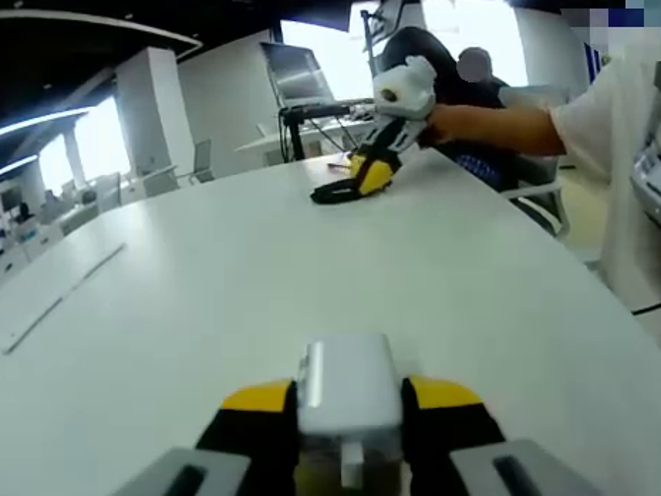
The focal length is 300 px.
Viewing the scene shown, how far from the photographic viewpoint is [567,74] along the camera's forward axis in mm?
3331

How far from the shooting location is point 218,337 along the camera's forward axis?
0.181 m

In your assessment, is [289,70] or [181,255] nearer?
[181,255]

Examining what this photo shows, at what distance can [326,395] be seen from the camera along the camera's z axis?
0.291ft

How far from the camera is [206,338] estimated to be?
0.595 ft

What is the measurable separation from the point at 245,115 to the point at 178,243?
4890mm

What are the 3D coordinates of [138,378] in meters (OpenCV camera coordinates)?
(-0.125, 0.085, 0.151)

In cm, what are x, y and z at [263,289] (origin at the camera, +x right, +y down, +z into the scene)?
(-5.1, 3.2, 22.6)

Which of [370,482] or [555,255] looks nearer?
[370,482]

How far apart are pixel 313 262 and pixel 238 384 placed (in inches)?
5.02

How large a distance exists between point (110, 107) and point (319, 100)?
5.741 metres

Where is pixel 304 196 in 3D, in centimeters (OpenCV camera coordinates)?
(-3.8, -7.6, 44.0)

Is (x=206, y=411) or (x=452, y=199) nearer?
(x=206, y=411)

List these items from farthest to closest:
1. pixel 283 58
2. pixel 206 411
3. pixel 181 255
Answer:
pixel 283 58 > pixel 181 255 > pixel 206 411

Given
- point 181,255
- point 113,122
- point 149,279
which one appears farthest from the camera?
point 113,122

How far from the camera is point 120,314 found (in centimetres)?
22.8

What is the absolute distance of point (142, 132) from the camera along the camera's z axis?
11.422 ft

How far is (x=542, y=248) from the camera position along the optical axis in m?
0.188

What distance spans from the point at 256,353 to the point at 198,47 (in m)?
5.695

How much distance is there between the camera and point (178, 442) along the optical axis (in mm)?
108

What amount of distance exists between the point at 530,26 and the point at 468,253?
19.101 ft

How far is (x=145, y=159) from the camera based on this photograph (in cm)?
363.2

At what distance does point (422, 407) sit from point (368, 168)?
33.3cm
